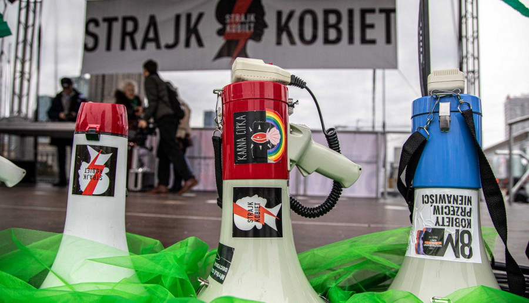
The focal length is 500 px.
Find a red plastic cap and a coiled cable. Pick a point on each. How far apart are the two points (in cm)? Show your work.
Red plastic cap: at (102, 118), depth: about 73.5 cm
Coiled cable: at (333, 146), depth: about 80.2 cm
Difference across the image: about 35.0 cm
Depth difference = 80.2 - 73.5 = 6.7 cm
Total distance = sqrt(difference across the image^2 + depth difference^2) = sqrt(35.0^2 + 6.7^2) = 35.6 cm
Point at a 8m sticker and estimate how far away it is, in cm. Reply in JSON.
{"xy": [445, 225], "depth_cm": 74.6}
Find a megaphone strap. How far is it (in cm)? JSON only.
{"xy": [218, 166], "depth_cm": 77.2}
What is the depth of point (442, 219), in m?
0.746
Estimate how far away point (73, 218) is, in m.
0.733
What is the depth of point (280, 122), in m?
0.693
